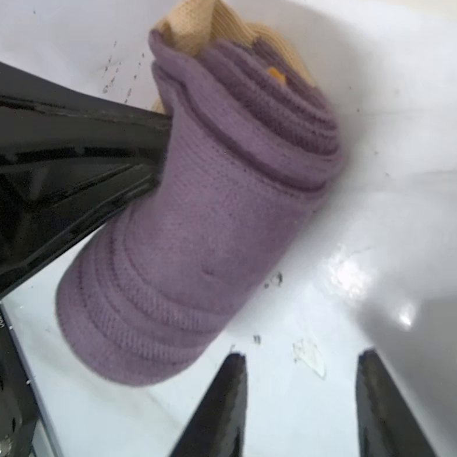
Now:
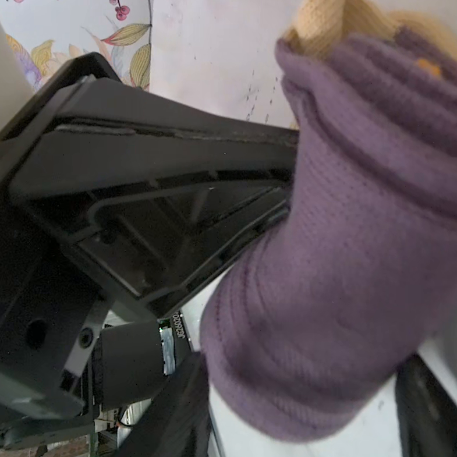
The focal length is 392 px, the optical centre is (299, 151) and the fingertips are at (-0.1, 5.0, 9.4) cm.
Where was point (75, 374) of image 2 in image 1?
out of view
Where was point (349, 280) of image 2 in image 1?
[214, 236]
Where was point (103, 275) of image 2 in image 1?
out of view
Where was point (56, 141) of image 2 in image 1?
out of view
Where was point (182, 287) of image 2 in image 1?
[23, 265]
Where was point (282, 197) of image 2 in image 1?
[146, 173]
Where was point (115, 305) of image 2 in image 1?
out of view
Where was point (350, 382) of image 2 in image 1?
[208, 317]
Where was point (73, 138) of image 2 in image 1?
out of view
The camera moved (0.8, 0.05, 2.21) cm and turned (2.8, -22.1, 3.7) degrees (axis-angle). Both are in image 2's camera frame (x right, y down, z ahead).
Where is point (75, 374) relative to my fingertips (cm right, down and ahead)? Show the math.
Match in image 1: out of view, so can't triangulate
Estimated depth ≈ 12.3 cm
Right of the camera ≈ -7.0 cm
Down from the camera ≈ 6.6 cm
From the fingertips = (right, down, depth) - fingertips = (-7.0, 6.6, 12.3) - (-0.1, 5.0, 9.4) = (-6.9, 1.6, 2.9) cm
Would the fingertips close on that exact spot? no
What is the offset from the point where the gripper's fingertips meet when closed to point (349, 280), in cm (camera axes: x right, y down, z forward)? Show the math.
Match in image 1: (214, 236)
Lens distortion: small, but non-square pixels can throw off triangulation
Estimated depth ≈ 7.9 cm
Right of the camera ≈ 1.0 cm
Down from the camera ≈ 2.4 cm
From the fingertips = (right, down, depth) - fingertips = (1.0, 2.4, 7.9) - (-0.1, 5.0, 9.4) = (1.1, -2.6, -1.5) cm
Would the fingertips close on that exact spot? no
